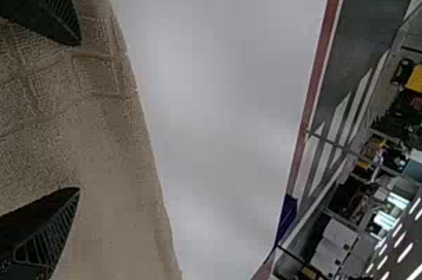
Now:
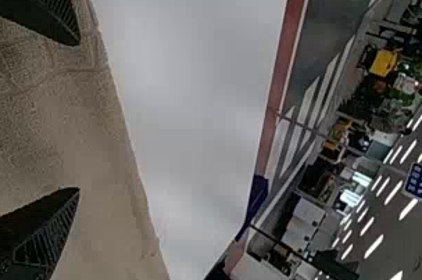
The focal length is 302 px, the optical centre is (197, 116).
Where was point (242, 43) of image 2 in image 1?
[276, 62]
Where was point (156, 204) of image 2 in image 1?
[183, 229]
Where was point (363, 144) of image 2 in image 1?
[398, 164]
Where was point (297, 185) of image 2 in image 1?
[327, 204]
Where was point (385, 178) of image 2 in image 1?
out of view
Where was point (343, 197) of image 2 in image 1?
[377, 219]
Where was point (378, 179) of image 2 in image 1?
[416, 201]
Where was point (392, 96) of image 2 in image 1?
out of view
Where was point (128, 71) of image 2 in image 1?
[159, 94]
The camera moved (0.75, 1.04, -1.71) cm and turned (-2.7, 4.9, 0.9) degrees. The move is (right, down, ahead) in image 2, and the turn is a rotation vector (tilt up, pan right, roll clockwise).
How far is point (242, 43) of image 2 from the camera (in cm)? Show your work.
Match in image 1: (276, 62)
Lens distortion: small
With the camera's turn undone = (276, 62) rotated by (2.7, -4.9, -0.9) degrees = (249, 47)
Parallax in x = 249 - 242 = 7 px, too small to triangulate
Depth by eye: about 43.9 cm
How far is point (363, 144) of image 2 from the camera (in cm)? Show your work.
Match in image 1: (398, 164)
Lens distortion: small
With the camera's turn undone = (398, 164) rotated by (2.7, -4.9, -0.9) degrees = (362, 145)
Parallax in x = 362 - 363 = -1 px, too small to triangulate
Depth by eye: about 868.8 cm
